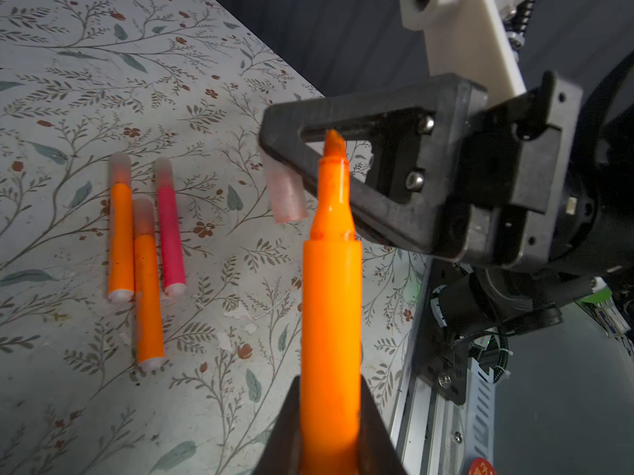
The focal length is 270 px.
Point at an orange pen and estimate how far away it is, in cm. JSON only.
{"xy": [331, 296], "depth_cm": 6.4}
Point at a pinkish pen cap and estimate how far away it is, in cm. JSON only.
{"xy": [287, 198], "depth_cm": 11.1}
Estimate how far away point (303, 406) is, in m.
0.064
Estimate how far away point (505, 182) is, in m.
0.092
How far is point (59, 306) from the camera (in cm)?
18.3
